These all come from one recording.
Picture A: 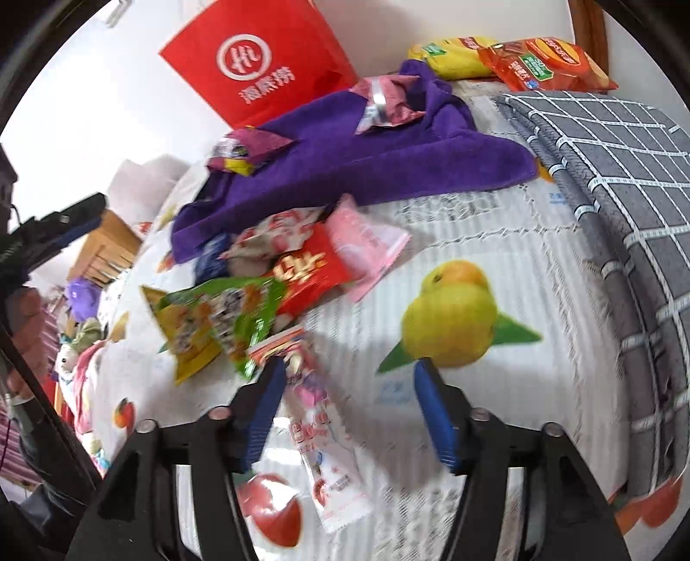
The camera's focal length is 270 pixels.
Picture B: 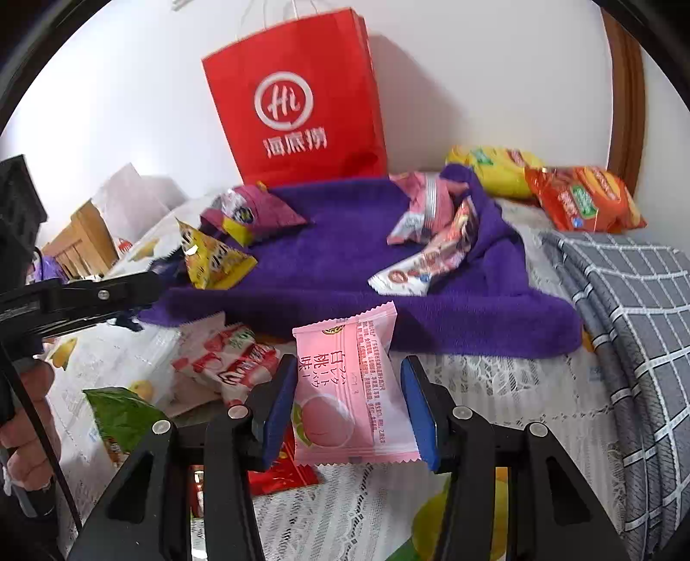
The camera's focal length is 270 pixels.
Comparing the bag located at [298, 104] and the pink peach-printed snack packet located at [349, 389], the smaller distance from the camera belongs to the pink peach-printed snack packet.
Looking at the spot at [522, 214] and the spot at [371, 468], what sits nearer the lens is the spot at [371, 468].
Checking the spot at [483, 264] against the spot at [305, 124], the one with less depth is the spot at [483, 264].
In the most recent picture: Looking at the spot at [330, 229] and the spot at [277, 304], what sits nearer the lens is the spot at [277, 304].
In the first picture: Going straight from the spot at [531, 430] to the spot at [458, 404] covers 28 mm.
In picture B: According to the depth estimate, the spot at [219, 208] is 264 mm from the camera.
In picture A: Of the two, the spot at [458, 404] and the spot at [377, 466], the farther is the spot at [377, 466].
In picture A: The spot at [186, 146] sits 511 mm from the camera.
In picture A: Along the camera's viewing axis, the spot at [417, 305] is 146 mm out.
